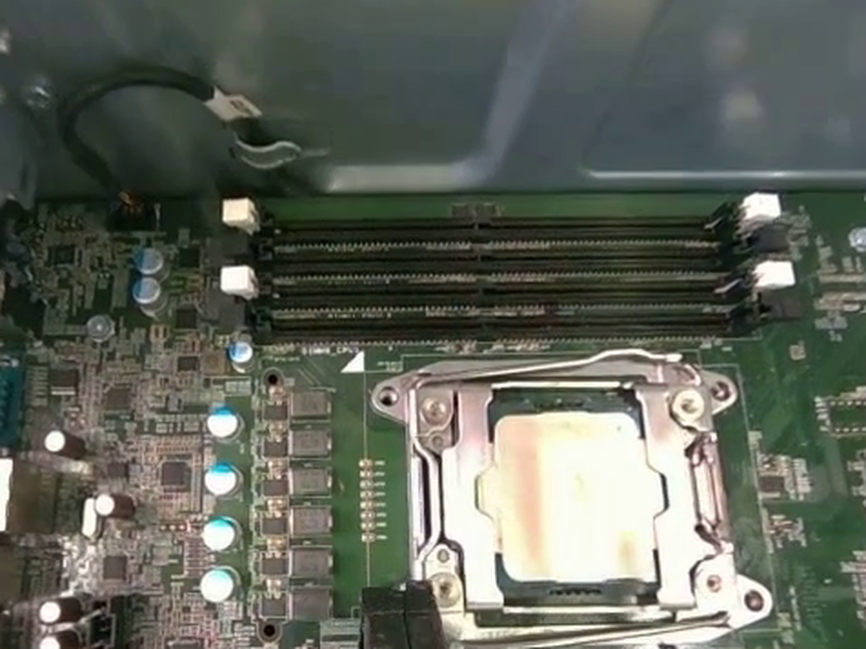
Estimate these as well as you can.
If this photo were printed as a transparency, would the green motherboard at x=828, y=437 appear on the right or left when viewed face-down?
Left.
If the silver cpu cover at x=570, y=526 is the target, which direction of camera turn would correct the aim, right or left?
Right.
